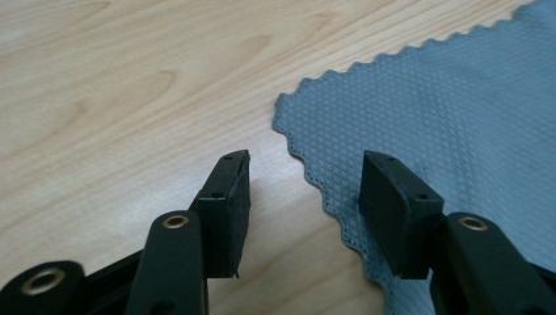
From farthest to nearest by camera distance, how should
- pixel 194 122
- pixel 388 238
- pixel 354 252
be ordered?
1. pixel 194 122
2. pixel 354 252
3. pixel 388 238

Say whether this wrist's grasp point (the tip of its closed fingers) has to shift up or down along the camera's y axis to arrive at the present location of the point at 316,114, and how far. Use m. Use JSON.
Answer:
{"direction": "up", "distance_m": 0.025}

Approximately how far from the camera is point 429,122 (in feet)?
0.405

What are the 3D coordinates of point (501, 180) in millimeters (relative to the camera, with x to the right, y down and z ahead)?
(90, 9, 113)

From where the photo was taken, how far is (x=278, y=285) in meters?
0.098

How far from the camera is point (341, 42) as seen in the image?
0.142m

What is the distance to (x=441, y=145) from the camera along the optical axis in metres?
0.119

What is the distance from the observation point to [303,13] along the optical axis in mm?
150

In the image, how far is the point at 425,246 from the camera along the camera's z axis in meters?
0.069

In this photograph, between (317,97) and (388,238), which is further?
(317,97)

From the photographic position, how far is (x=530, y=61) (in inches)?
5.35

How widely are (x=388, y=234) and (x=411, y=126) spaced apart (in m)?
0.064

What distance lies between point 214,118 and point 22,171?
8.0 cm

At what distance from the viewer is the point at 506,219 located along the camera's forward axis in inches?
4.21

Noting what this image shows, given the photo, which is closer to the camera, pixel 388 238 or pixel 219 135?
pixel 388 238

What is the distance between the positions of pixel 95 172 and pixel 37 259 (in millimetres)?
36

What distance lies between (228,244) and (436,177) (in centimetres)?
8.8

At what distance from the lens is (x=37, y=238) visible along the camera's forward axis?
0.344ft

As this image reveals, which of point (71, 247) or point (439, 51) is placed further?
point (439, 51)

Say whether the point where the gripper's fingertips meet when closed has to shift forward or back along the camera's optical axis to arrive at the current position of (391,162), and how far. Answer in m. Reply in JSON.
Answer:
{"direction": "back", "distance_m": 0.027}

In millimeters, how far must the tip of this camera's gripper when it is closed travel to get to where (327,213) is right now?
18

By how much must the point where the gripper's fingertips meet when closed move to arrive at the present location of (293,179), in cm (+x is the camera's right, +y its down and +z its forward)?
(-0.4, 0.2, 0.1)

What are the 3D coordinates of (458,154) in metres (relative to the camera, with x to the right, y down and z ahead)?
(0.075, -0.001, 0.117)

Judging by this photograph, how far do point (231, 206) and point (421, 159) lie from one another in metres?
0.085

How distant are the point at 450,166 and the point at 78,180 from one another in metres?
0.151

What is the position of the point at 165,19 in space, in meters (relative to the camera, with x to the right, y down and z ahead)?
(-0.059, -0.073, 0.149)

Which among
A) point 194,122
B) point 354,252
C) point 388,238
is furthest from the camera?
point 194,122
